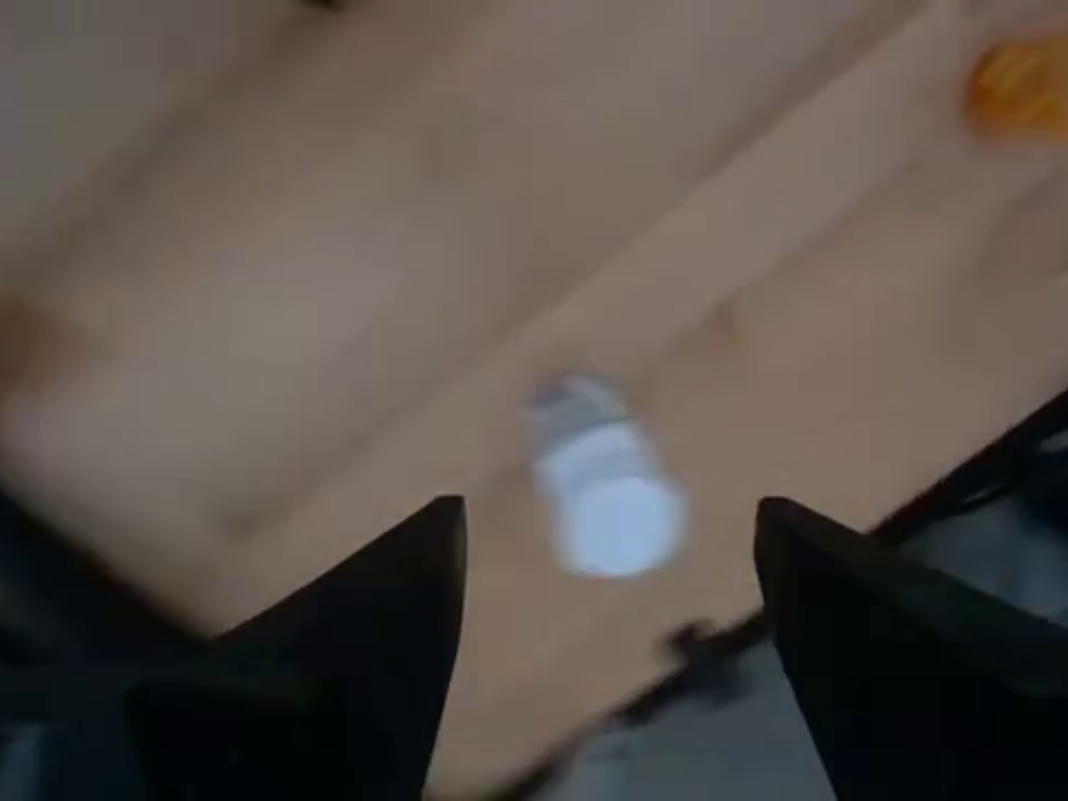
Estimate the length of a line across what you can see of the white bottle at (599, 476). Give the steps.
Real span ≈ 4.1 cm
Edges: (541, 493), (656, 461)
Apparent span = √((656 - 541)² + (493 - 461)²) = 119 px
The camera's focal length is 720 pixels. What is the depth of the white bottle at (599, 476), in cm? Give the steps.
Distance from the camera = focal length × real span / apparent span = 720 × 4.1 / 119 = 24.8 cm
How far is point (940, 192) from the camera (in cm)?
31.0
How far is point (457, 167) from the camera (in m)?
0.273
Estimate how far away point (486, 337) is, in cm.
30.0
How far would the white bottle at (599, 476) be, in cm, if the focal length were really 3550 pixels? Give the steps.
Distance from the camera = focal length × real span / apparent span = 3550 × 4.1 / 119 = 122.3 cm
